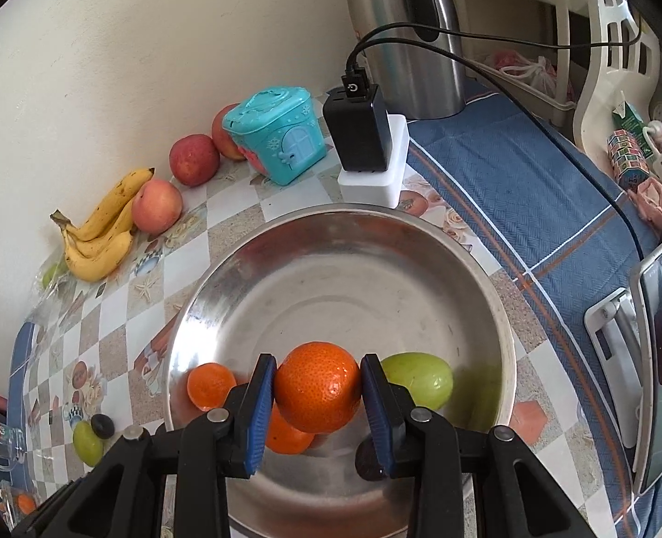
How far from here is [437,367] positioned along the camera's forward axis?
0.440 ft

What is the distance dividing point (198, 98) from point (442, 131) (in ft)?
1.12

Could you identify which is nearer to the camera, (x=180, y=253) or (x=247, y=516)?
(x=247, y=516)

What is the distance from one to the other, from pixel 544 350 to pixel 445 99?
0.29 m

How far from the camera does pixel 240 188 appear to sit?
31.5 cm

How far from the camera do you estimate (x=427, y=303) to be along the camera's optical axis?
0.18 meters

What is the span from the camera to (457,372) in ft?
0.50

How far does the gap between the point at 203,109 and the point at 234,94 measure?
0.05m

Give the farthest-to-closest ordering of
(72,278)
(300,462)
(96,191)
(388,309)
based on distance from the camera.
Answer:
(72,278) → (96,191) → (388,309) → (300,462)

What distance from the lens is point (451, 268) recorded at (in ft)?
0.54

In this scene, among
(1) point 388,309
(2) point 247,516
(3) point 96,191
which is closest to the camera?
(2) point 247,516

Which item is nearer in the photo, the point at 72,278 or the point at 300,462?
the point at 300,462

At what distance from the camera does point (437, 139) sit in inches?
10.58

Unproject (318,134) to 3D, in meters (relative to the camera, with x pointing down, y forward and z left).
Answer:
(-0.142, 0.274, 0.012)

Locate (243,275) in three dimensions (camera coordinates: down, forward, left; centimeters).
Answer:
(0.5, 22.1, 7.1)

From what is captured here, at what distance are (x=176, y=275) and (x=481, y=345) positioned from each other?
0.28 metres

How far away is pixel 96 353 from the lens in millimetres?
254

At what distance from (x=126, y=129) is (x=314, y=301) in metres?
0.41

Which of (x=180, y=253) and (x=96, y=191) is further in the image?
(x=96, y=191)

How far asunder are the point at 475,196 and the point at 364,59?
22.6 cm

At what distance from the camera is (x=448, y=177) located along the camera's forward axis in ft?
0.78

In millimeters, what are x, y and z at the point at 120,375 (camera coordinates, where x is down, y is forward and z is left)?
(111, 227, 226)

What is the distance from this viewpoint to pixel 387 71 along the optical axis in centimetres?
27.2
